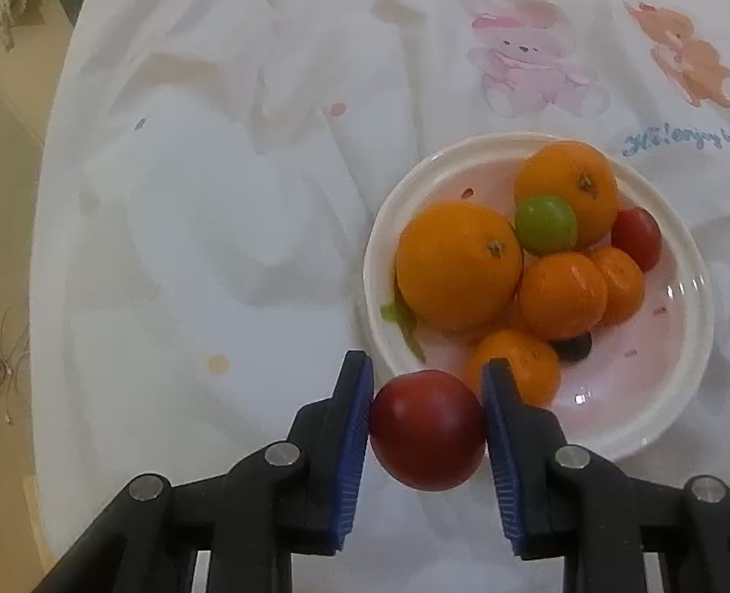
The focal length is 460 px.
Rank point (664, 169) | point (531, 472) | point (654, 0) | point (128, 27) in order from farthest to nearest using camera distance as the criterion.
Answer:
1. point (654, 0)
2. point (128, 27)
3. point (664, 169)
4. point (531, 472)

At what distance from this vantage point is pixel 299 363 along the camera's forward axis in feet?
0.72

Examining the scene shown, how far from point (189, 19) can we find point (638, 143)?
0.35 m

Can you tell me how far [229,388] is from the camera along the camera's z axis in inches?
8.00

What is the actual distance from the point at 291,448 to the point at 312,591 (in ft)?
0.45

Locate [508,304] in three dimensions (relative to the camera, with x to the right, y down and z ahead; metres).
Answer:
(0.068, 0.004, 0.212)

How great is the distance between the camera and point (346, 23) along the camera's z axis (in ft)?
1.01

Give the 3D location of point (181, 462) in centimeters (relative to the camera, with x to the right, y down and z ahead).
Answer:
(-8.8, 8.0, 19.6)

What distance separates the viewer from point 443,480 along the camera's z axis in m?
0.11

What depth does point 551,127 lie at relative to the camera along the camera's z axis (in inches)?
11.04

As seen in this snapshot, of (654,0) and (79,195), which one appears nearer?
(79,195)

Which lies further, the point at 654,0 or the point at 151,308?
the point at 654,0

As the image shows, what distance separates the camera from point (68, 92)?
27.1 cm

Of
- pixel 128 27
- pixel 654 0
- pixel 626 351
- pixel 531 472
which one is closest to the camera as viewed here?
pixel 531 472

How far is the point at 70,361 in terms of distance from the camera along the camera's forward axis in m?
0.23

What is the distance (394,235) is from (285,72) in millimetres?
153

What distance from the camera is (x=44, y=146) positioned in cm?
27.2

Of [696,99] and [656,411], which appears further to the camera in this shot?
[696,99]

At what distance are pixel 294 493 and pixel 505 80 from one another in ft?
1.02

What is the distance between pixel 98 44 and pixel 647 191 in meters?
0.41

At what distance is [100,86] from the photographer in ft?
0.90

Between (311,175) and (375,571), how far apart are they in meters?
0.21

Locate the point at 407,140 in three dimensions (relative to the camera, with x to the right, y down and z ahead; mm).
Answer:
(25, -96, 272)
